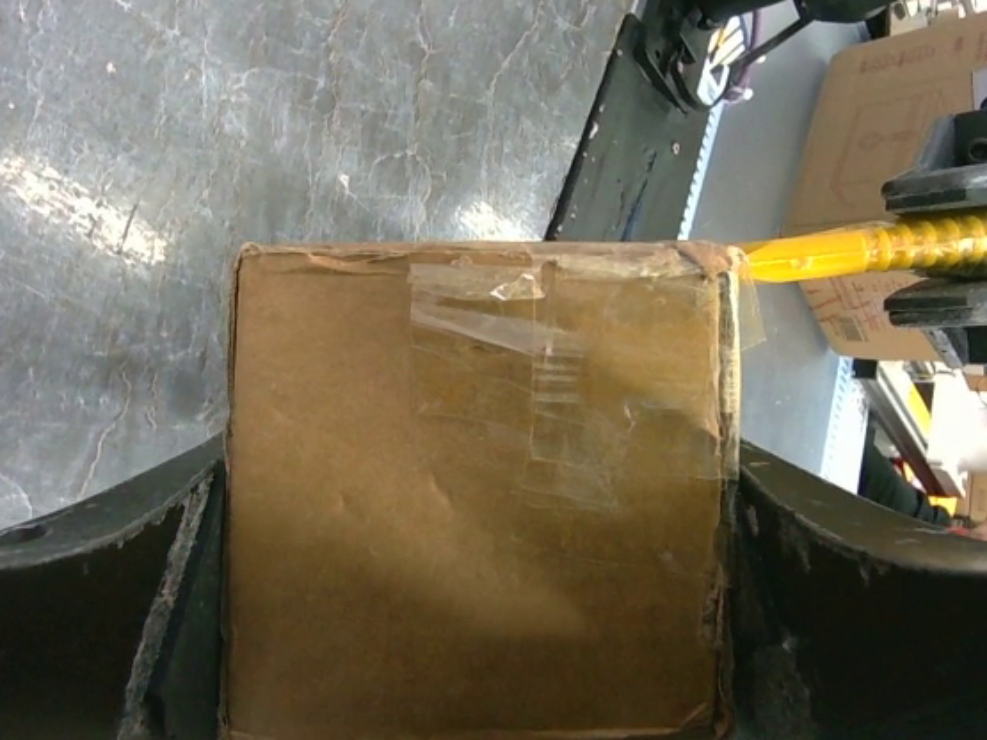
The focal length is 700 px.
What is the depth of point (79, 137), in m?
0.225
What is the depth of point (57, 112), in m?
0.221
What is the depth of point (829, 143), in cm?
64.6
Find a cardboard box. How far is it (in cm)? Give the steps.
Pixel: (484, 436)
Edge pixels: (230, 491), (728, 491)
Span in pixels = 728 - 230 = 498 px
True span ≈ 6.7 cm
Depth = focal length * true span / span in pixels = 700 * 6.7 / 498 = 9.4 cm
